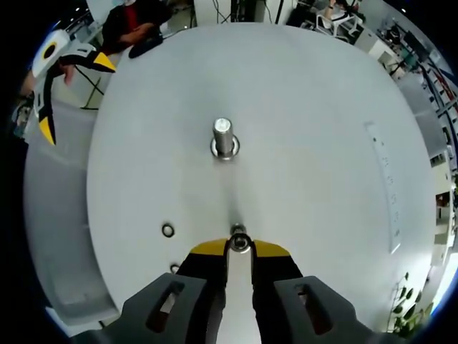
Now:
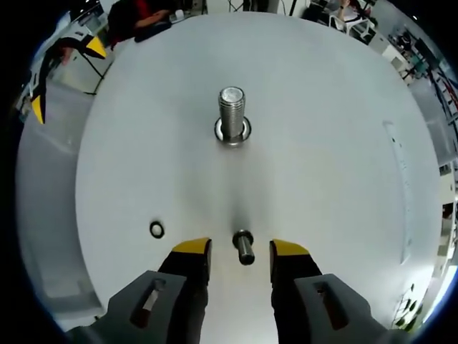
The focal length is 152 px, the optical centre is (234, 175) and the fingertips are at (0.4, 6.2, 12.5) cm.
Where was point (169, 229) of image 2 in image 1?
[178, 229]
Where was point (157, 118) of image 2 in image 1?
[159, 135]
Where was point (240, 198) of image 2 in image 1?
[235, 203]
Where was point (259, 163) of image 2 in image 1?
[248, 173]
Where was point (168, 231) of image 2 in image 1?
[178, 231]
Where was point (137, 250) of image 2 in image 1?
[150, 249]
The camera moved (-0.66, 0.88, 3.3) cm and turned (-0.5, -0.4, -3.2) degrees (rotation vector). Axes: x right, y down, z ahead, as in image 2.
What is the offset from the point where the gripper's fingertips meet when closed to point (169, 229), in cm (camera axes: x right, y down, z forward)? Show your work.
Match in image 1: (178, 229)
Lens distortion: too large to triangulate
Depth ≈ 14.5 cm
Right of the camera ≈ -7.0 cm
Down from the camera ≈ 5.8 cm
Offset = (right, down, depth) - fingertips = (-7.0, 5.8, 14.5) - (0.4, 6.2, 12.5) = (-7.4, -0.4, 2.0) cm
Between the fingers? no
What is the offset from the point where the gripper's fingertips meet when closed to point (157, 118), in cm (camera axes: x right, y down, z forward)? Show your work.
Match in image 1: (159, 135)
Lens distortion: too large to triangulate
Depth ≈ 17.1 cm
Right of the camera ≈ -10.0 cm
Down from the camera ≈ -7.4 cm
Offset = (right, down, depth) - fingertips = (-10.0, -7.4, 17.1) - (0.4, 6.2, 12.5) = (-10.4, -13.6, 4.6) cm
Between the fingers? no
